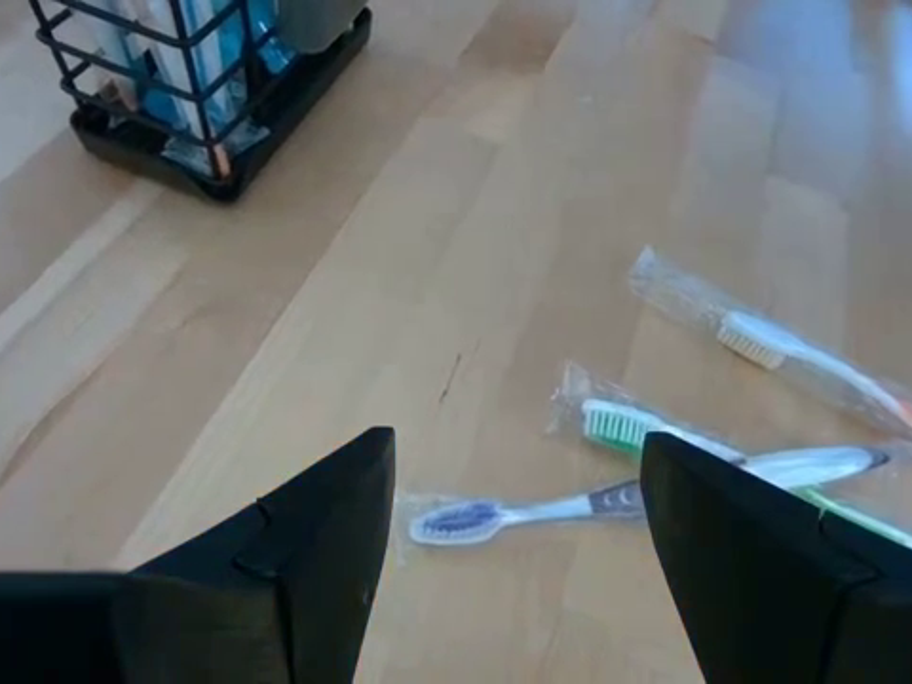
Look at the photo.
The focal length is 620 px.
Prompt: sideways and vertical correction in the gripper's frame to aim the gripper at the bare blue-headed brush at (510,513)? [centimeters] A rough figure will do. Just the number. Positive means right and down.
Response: 1, 7

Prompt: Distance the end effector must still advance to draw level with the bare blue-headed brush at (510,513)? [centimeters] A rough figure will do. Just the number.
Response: 9

